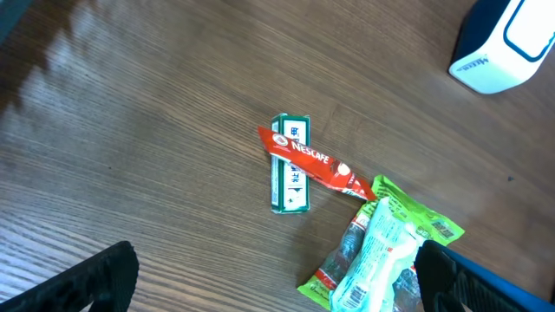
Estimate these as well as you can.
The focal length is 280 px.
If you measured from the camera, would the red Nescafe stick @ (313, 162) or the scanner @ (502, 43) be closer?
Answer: the red Nescafe stick
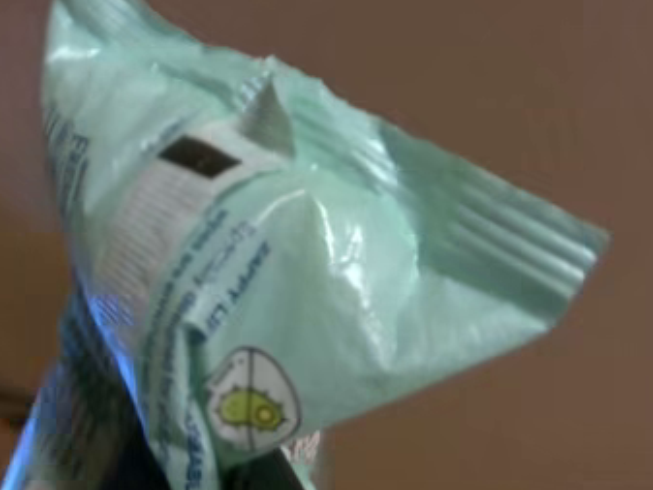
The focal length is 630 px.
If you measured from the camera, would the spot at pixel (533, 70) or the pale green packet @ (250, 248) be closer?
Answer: the pale green packet @ (250, 248)
